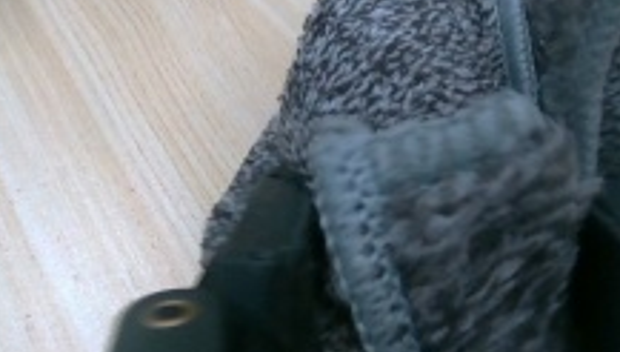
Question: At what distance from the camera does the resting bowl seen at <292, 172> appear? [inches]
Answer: I don't see any resting bowl in this image.

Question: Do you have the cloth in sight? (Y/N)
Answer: Y.

